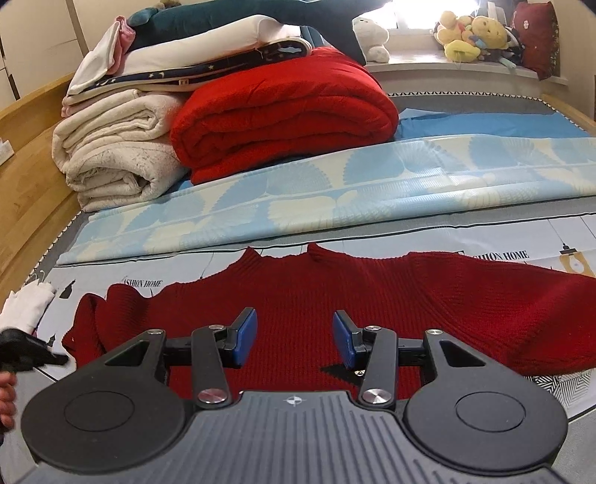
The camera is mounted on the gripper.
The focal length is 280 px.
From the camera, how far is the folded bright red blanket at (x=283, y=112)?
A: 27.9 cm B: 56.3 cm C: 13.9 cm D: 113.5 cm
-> B
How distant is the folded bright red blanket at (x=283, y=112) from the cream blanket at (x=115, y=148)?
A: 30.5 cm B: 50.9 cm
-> B
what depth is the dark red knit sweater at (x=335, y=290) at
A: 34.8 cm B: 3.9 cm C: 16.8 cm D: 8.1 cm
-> A
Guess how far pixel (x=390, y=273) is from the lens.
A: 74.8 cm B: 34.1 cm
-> B
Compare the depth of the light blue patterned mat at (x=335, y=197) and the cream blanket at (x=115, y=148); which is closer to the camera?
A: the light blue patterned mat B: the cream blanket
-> A
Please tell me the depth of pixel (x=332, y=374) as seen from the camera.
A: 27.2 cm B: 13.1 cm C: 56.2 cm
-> A
